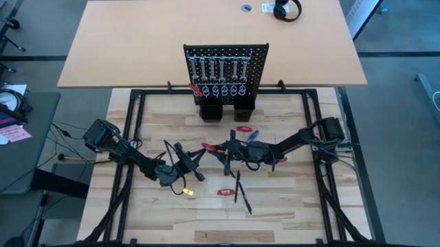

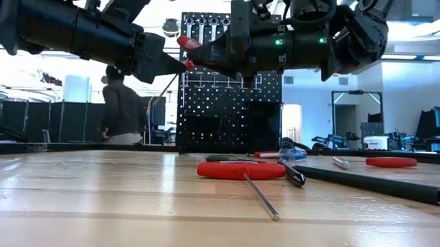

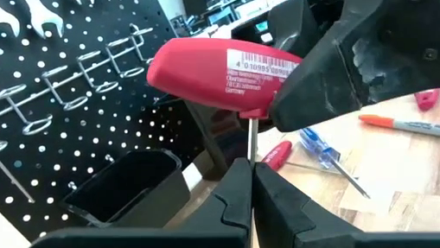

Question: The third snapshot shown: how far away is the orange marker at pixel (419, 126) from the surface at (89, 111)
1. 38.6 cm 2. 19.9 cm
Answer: 1

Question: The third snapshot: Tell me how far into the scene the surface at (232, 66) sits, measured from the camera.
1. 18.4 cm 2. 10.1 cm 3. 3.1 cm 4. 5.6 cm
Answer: 2

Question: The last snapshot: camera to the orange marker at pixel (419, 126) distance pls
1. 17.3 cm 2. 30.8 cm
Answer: 2

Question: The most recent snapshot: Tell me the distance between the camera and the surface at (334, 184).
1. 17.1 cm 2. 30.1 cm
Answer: 2

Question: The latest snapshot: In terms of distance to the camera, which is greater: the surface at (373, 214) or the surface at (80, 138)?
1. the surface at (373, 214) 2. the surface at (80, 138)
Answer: 2

